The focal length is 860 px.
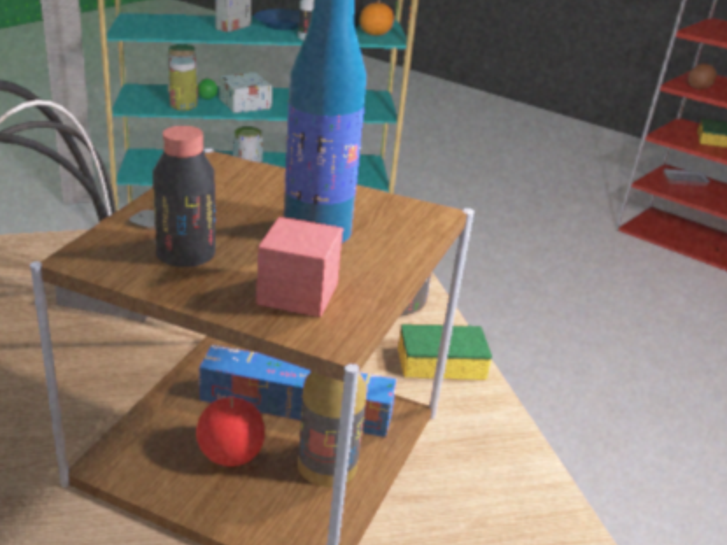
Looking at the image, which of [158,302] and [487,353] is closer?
[158,302]

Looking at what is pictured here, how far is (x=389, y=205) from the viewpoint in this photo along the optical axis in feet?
2.651

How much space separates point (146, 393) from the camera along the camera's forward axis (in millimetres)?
916

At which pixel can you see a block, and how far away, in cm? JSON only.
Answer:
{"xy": [298, 267], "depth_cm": 61.8}

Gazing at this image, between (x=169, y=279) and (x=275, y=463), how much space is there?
252 mm

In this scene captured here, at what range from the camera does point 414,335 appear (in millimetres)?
1003

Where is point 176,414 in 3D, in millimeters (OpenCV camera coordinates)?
(-194, 148, 870)

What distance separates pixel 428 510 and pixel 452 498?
3.1 cm

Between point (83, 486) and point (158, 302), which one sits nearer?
point (158, 302)

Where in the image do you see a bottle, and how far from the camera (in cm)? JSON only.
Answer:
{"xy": [184, 200], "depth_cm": 65.1}

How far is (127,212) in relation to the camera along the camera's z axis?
0.754 meters

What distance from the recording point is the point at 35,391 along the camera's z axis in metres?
0.898

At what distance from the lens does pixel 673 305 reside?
238.7cm

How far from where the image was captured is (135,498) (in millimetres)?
763

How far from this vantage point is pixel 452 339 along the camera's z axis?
3.295ft

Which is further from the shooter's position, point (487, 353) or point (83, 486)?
point (487, 353)

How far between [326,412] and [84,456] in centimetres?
24.8

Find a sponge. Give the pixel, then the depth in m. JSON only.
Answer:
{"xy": [461, 354], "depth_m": 0.979}

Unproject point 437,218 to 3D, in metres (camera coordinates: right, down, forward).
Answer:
(0.065, -0.048, 0.794)

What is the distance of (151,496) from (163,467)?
41 millimetres
